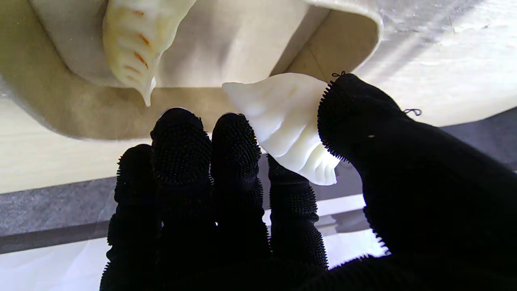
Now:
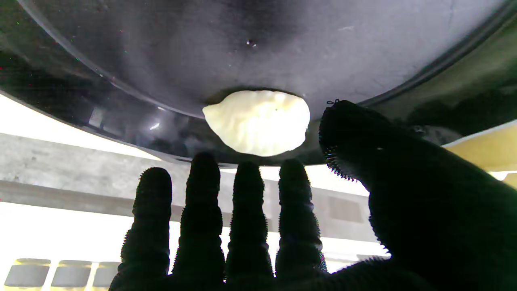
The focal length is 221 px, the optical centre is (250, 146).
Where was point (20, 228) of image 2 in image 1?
out of view
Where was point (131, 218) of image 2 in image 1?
[16, 253]
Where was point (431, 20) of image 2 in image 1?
out of view
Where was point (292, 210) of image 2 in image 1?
moved
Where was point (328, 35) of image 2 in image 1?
out of view
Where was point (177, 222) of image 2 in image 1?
[72, 244]
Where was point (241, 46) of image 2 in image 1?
out of view
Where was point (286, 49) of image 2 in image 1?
out of view
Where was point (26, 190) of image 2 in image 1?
out of view
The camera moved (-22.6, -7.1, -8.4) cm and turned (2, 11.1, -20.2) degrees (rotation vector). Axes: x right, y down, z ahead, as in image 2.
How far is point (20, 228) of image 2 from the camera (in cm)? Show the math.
In image 1: out of view, so can't triangulate
Depth ≈ 23.8 cm
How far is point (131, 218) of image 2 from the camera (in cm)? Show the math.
In image 1: (16, 253)
Lens distortion: too large to triangulate
Depth ≈ 29.6 cm
